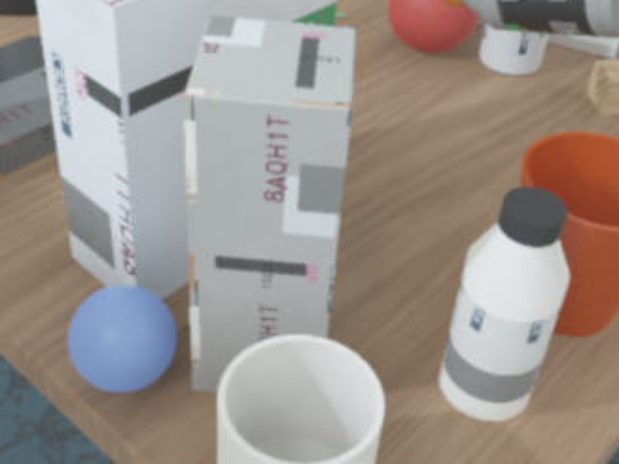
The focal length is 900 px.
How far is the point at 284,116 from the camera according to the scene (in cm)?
37.1

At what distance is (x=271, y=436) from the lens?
0.468 m

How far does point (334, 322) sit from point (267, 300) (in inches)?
4.06

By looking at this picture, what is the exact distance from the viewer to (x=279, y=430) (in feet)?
1.530

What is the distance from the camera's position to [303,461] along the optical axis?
1.511 feet

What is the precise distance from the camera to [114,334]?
17.85 inches

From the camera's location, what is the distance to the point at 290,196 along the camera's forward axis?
15.70 inches

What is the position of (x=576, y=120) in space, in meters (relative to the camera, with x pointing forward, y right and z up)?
(0.720, 0.214, 0.090)

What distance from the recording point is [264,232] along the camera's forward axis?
414 millimetres

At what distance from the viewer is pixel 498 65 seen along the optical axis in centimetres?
75.8

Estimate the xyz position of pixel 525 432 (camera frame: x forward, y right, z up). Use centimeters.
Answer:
(48.8, 11.5, -10.7)

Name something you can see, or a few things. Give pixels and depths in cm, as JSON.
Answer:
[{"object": "block", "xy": [618, 86], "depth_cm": 71.2}, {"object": "cup", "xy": [612, 199], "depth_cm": 55.0}, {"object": "mug", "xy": [305, 425], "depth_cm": 46.4}, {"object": "ball", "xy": [122, 338], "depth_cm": 45.3}]
